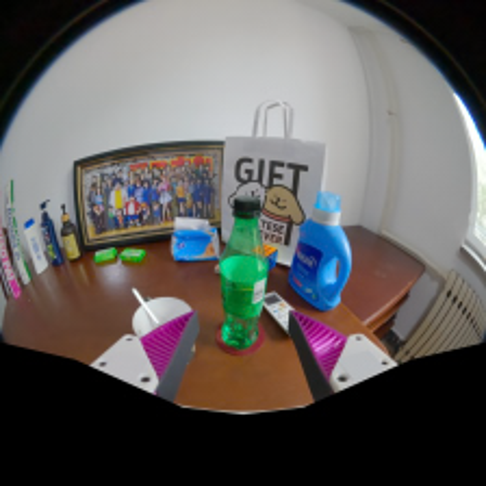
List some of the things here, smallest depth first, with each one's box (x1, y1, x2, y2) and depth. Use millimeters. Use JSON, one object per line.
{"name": "green plastic bottle", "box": [219, 195, 269, 349], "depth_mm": 217}
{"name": "white bowl", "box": [132, 297, 191, 338], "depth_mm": 273}
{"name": "red round coaster", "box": [215, 323, 265, 356], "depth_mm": 303}
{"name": "blue detergent bottle", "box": [289, 191, 351, 310], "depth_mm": 356}
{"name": "white remote control", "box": [263, 291, 293, 334], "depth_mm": 364}
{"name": "white gift bag", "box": [221, 100, 325, 265], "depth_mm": 448}
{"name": "small green packet", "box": [93, 247, 117, 263], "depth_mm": 503}
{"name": "small green packet", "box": [119, 247, 145, 263], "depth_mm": 516}
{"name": "blue tissue pack", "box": [171, 228, 219, 260], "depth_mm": 547}
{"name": "framed group photo", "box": [74, 141, 223, 250], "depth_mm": 572}

